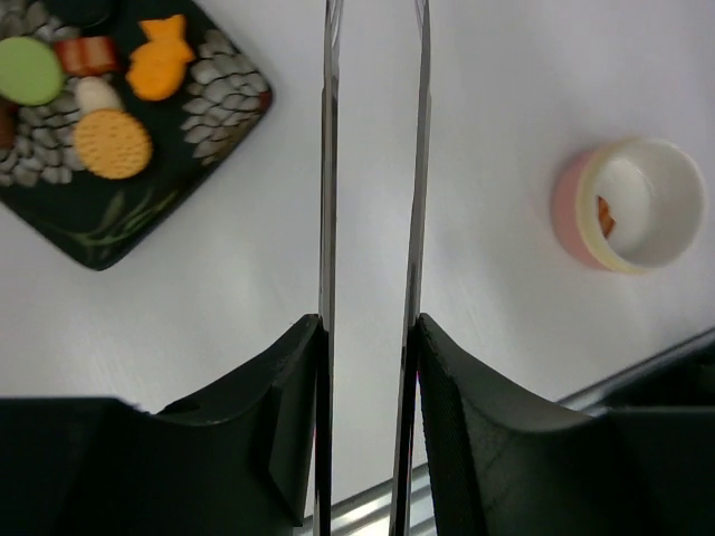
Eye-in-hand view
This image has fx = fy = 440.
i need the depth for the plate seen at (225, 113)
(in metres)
0.326 metres or so.
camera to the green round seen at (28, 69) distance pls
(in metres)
Looks like 0.296 metres.
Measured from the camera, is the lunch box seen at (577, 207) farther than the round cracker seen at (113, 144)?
yes
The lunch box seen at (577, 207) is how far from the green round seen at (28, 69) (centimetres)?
I get 41.9 centimetres.
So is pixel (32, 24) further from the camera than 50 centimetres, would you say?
no
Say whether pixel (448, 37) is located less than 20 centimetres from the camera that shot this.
no
